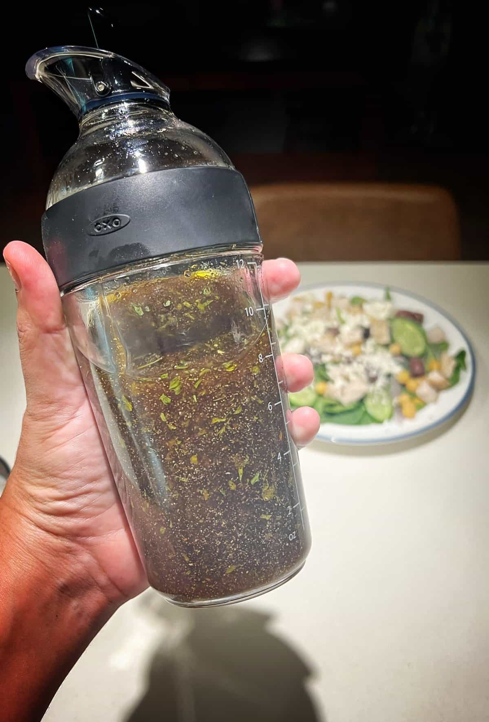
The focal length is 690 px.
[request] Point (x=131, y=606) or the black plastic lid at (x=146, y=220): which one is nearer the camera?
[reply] the black plastic lid at (x=146, y=220)
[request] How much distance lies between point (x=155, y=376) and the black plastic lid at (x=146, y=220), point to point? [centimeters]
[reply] approximately 5.7 centimeters
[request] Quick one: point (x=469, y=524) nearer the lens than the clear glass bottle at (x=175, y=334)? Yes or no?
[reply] no
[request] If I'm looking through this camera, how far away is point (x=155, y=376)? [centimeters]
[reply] approximately 25.3 centimeters
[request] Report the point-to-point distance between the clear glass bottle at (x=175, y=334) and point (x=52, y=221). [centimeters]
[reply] approximately 6.4 centimeters
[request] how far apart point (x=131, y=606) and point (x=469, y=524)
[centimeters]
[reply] approximately 18.3 centimeters
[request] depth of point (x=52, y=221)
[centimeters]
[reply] approximately 25.9 centimeters
